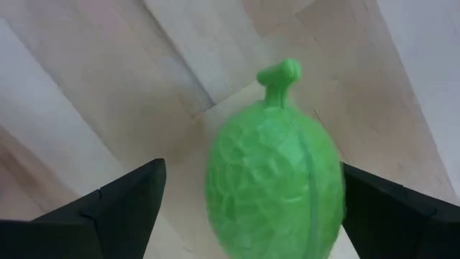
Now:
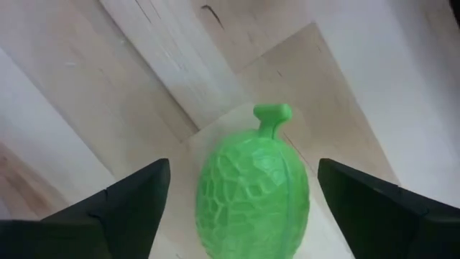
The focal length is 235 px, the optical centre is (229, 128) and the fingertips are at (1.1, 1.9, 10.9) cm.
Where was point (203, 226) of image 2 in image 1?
[212, 220]
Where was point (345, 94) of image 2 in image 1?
[392, 65]
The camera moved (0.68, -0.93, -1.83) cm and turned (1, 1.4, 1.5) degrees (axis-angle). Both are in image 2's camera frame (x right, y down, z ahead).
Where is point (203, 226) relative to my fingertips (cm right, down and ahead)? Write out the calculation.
Match in image 1: (212, 220)
Lens distortion: small
With the camera's turn undone = (212, 220) rotated by (-1, -1.4, -1.5) degrees = (209, 225)
Disparity in x = 209 - 203 = 6 px, too small to triangulate
Depth by eye ≈ 9.1 cm
Right of the camera = (x - centre x) * depth / focal length = (203 - 229) * 9.1 / 235 = -1.0 cm
Down from the camera = (y - centre y) * depth / focal length = (226 - 128) * 9.1 / 235 = 3.8 cm
Offset = (right, down, depth) - fingertips = (-1.0, 3.8, 9.1) - (1.1, 1.9, 10.9) = (-2.1, 1.9, -1.8) cm
Is that point where the fingertips would close? maybe
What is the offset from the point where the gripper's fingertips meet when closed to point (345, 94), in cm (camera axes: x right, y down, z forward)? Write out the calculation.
Match in image 1: (392, 65)
Lens distortion: small
With the camera's turn undone = (392, 65) rotated by (-1, -1.4, -1.5) degrees = (381, 66)
Disparity in x = 381 - 345 = 36 px
Pixels from centre = 381 - 229 = 152 px
Depth = (focal length * move right - pixels from centre * move ahead) / disparity = (235 * 0.68 - 152 * (-1.83)) / 36 = (159.8 - (-278.16)) / 36 = 437.96 / 36 = 12.2 cm
Right of the camera = (x - centre x) * depth / focal length = (345 - 229) * 12.2 / 235 = 6.0 cm
Down from the camera = (y - centre y) * depth / focal length = (94 - 128) * 12.2 / 235 = -1.8 cm
Offset = (right, down, depth) - fingertips = (6.0, -1.8, 12.2) - (1.1, 1.9, 10.9) = (4.9, -3.7, 1.3) cm
Is that point where the fingertips would close? no
